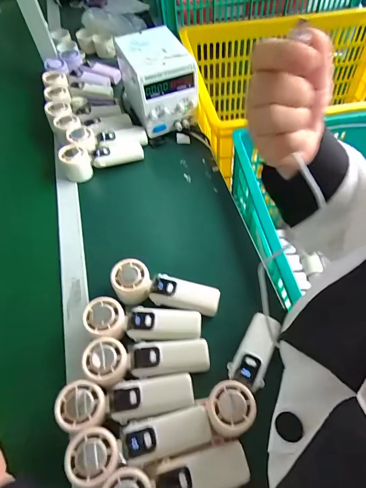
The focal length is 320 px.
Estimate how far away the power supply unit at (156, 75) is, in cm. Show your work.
Edges: (147, 29), (173, 131)
True span ≈ 23.6 cm
Span in the image = √((173 - 147)² + (131 - 29)²) = 105 px
Depth = focal length × true span / span in the image = 320 × 23.6 / 105 = 71.9 cm
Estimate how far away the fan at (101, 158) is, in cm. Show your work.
Edges: (59, 165), (144, 156)
True span ≈ 18.0 cm
Span in the image = √((144 - 59)² + (165 - 156)²) = 85 px
Depth = focal length × true span / span in the image = 320 × 18.0 / 85 = 67.8 cm
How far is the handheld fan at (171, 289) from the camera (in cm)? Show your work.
Edges: (110, 276), (219, 303)
True span ≈ 17.6 cm
Span in the image = √((219 - 110)² + (303 - 276)²) = 112 px
Depth = focal length × true span / span in the image = 320 × 17.6 / 112 = 50.3 cm
